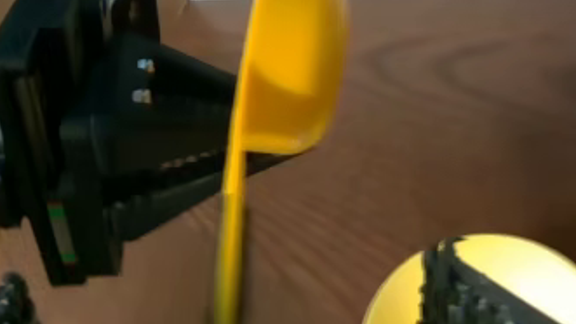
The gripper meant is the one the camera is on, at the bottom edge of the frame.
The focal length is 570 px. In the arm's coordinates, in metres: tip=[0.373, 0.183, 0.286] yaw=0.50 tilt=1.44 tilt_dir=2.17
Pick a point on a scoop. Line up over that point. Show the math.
Scoop: pixel (289, 75)
Going straight down, the gripper lands: below the picture
Gap right in the picture ~ 0.019 m
Gap up in the picture ~ 0.077 m
Picture right, in the arm's axes = (cos(yaw), sin(yaw)) = (cos(0.50), sin(0.50)) = (0.878, 0.479)
Picture up, in the arm's axes = (-sin(yaw), cos(yaw)) = (-0.479, 0.878)
Move = gap right * picture right + gap up * picture up = 0.019 * (0.878, 0.479) + 0.077 * (-0.479, 0.878) = (-0.020, 0.077) m
Target = tip + move = (0.373, 0.183) + (-0.020, 0.077) = (0.353, 0.260) m
Length of the move = sqrt((-0.020)**2 + 0.077**2) = 0.080 m
Lined up to begin with (within 0.02 m)? 0.080 >= 0.02, so no
